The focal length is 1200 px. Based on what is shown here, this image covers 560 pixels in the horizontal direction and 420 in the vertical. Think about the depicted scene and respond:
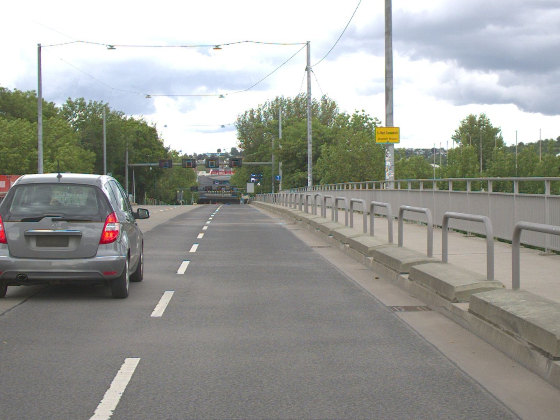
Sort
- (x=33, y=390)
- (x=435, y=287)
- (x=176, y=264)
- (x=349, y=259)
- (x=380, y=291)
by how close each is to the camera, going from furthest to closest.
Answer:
(x=349, y=259), (x=176, y=264), (x=380, y=291), (x=435, y=287), (x=33, y=390)

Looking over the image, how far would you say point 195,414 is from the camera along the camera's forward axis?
26.3ft

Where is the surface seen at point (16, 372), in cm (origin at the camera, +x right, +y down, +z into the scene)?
(-212, 130, 964)

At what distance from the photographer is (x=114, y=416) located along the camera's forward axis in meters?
7.89

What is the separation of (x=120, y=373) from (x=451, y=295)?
5.24 meters

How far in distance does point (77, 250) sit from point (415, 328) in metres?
4.00

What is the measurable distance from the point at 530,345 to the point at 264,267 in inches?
463

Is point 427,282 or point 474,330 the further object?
point 427,282

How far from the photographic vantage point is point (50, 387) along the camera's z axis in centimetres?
894

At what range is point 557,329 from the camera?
9745 millimetres

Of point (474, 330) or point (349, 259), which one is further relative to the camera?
point (349, 259)

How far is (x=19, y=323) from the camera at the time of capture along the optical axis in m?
12.8

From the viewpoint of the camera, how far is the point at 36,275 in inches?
543

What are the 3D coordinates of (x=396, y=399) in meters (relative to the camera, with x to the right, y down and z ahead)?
(0.84, 1.36, 8.70)

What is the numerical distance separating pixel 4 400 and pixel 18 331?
3856 mm

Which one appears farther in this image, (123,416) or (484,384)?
(484,384)

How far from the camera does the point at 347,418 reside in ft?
26.2

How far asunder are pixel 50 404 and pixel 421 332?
509cm

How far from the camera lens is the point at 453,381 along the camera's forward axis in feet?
30.9

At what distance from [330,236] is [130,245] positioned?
18.1 meters

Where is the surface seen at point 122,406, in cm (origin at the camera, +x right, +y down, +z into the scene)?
(-109, 135, 828)

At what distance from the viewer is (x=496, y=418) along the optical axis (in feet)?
26.2

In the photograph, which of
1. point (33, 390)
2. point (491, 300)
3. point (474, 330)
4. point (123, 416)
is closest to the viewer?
point (123, 416)
